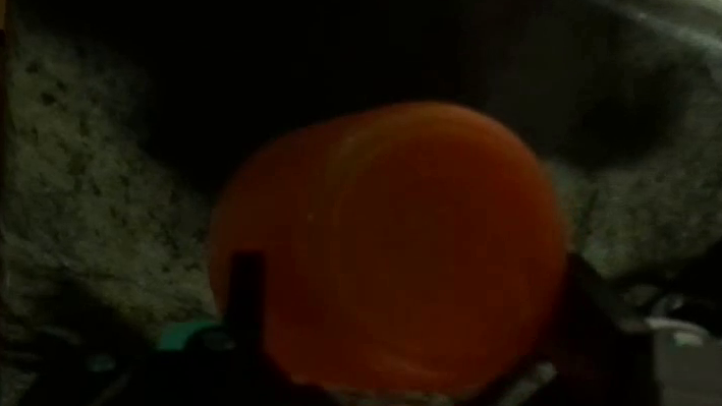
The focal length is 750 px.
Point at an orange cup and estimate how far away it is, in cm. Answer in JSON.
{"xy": [392, 205], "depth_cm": 13.6}
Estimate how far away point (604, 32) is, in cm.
20.0
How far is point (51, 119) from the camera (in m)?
0.274
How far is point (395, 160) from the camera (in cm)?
13.6
